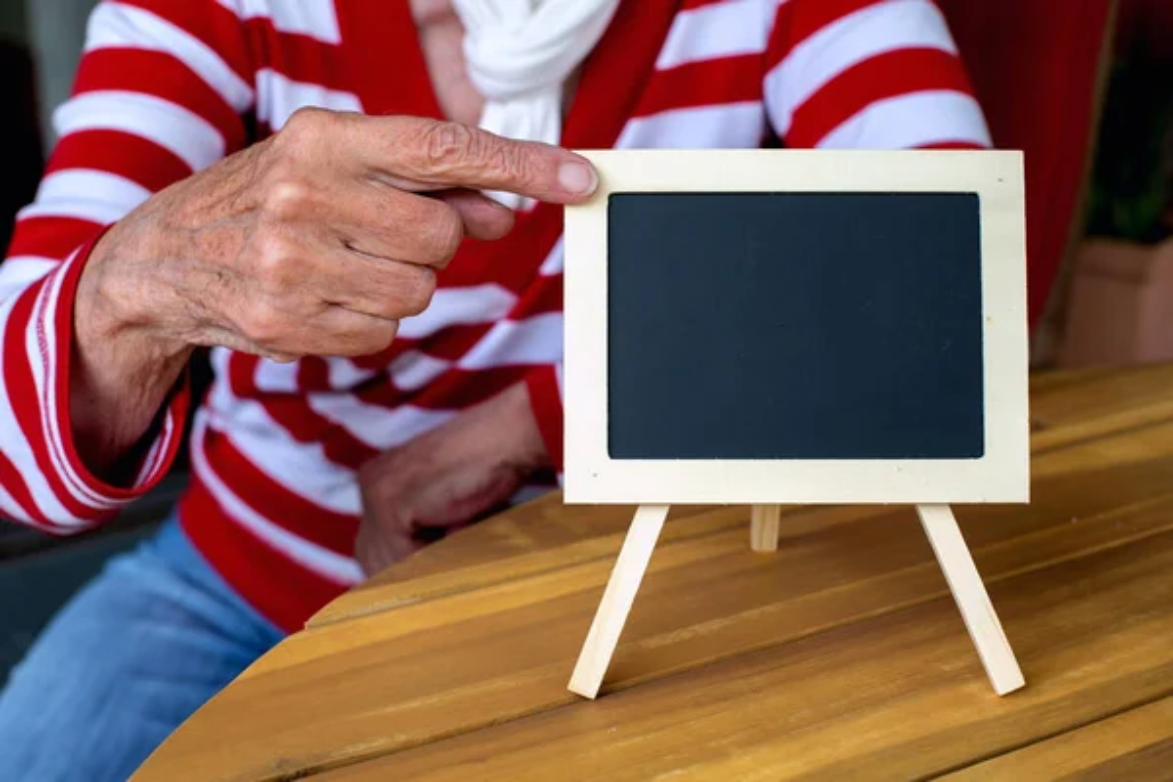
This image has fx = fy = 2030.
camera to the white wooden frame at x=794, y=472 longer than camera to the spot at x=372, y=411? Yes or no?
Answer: no
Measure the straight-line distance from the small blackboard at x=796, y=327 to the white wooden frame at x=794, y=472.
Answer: 47 mm
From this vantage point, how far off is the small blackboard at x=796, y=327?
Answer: 658 mm
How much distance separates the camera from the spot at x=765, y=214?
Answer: 654 mm
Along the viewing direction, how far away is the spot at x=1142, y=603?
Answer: 707 mm
